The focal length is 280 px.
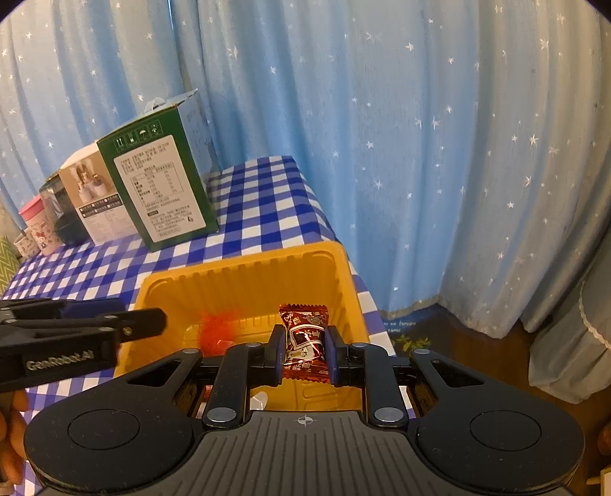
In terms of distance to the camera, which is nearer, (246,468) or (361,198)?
(246,468)

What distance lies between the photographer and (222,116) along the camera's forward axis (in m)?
0.563

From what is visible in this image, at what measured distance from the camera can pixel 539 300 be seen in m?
0.819

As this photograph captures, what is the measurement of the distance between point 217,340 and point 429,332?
0.991 meters

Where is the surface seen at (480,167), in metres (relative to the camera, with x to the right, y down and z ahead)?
(0.460, -0.252, 0.615)

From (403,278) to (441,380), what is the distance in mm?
906

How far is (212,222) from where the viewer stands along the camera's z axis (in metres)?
0.408

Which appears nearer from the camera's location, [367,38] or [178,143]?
[178,143]

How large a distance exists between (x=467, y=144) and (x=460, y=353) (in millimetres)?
770

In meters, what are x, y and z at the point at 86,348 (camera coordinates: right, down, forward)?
(-0.093, 0.037, 0.093)

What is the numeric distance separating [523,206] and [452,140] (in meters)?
0.271

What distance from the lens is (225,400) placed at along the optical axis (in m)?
0.062

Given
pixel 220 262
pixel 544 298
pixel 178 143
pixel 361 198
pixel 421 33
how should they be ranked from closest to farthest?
1. pixel 220 262
2. pixel 178 143
3. pixel 421 33
4. pixel 361 198
5. pixel 544 298

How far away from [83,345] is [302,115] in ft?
2.059

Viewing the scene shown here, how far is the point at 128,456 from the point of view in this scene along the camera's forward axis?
0.124 feet

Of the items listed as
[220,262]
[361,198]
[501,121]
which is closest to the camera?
[220,262]

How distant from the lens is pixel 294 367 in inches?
4.90

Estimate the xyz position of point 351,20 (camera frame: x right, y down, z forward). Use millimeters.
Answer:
(96, -488, 414)

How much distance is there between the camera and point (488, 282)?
2.681 ft

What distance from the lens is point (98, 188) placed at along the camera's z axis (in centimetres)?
39.7

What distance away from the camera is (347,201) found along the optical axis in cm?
73.9

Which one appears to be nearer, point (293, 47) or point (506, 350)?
point (293, 47)

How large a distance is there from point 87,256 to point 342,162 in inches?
24.01
